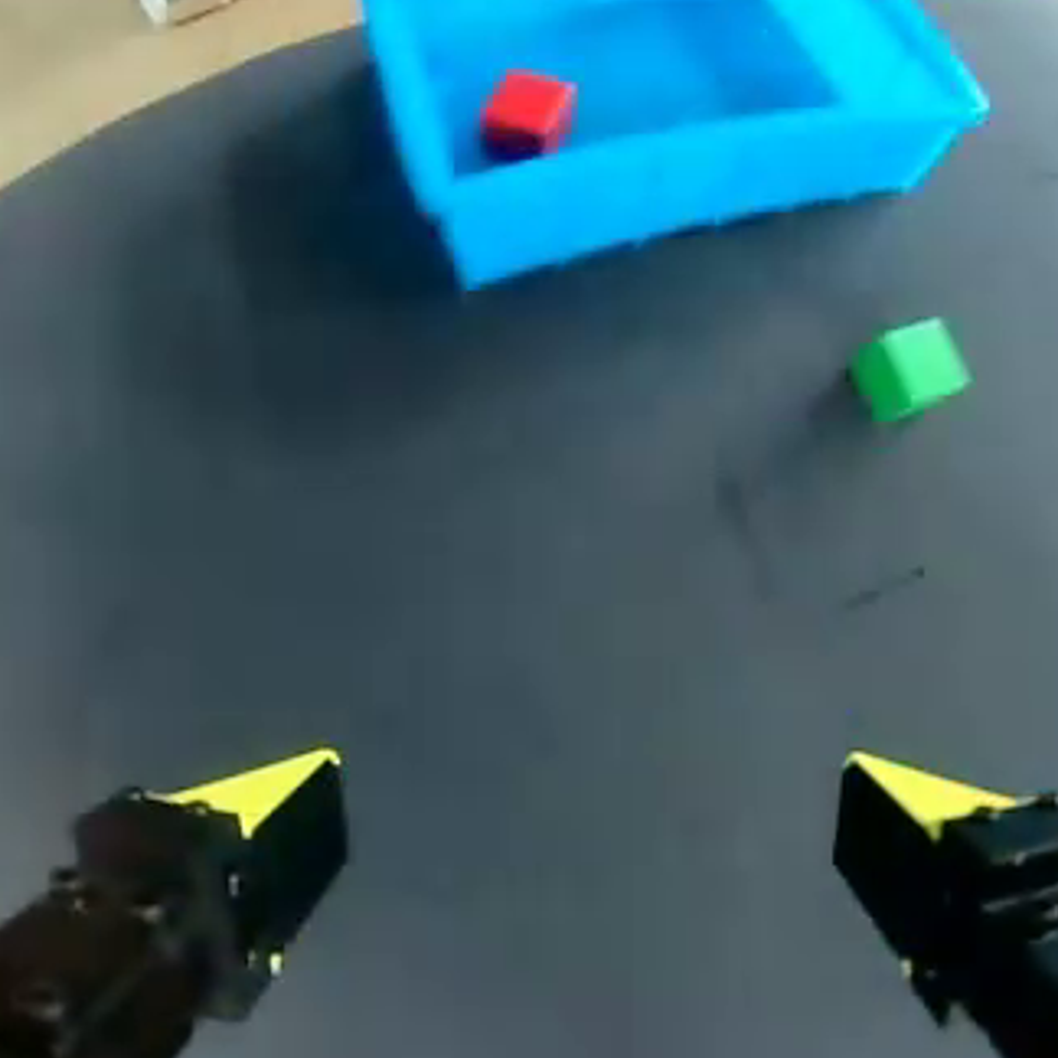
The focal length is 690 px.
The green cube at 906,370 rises 29 mm from the table.
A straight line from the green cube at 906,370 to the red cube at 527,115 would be 175 mm long.
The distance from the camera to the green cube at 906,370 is 232 mm.
